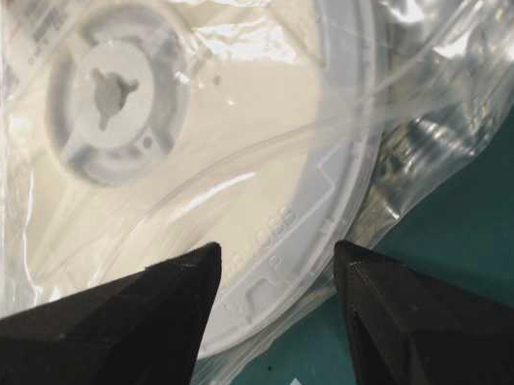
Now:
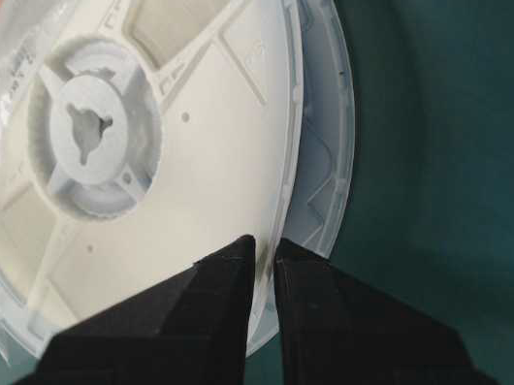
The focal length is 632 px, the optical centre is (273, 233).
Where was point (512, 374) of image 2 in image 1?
out of view
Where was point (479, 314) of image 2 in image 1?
out of view
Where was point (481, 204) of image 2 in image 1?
out of view
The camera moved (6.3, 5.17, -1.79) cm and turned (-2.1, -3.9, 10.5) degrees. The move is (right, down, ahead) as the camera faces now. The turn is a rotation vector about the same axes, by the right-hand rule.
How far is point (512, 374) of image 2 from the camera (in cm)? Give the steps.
Match in image 1: out of view, so can't triangulate
Depth by eye ~ 15.1 cm
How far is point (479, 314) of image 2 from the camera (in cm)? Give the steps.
Match in image 1: out of view, so can't triangulate
Depth by eye ~ 15.3 cm
